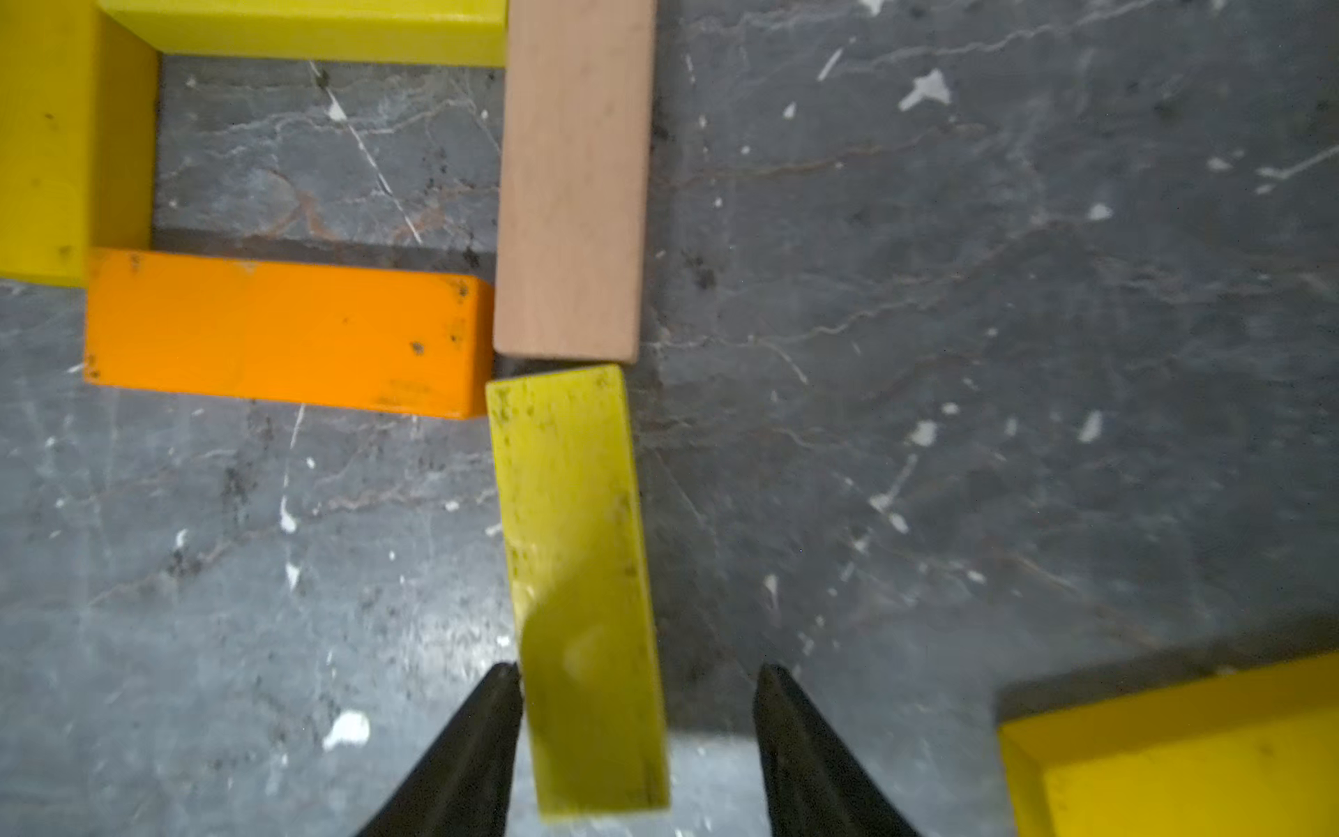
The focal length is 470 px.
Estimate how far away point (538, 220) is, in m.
0.095
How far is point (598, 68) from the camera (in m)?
0.094
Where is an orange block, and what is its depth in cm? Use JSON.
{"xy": [360, 338], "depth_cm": 9.8}
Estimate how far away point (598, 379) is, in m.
0.096
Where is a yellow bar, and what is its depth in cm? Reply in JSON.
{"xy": [332, 30], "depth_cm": 10.0}
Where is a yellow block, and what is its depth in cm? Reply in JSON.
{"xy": [555, 416], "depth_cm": 9.7}
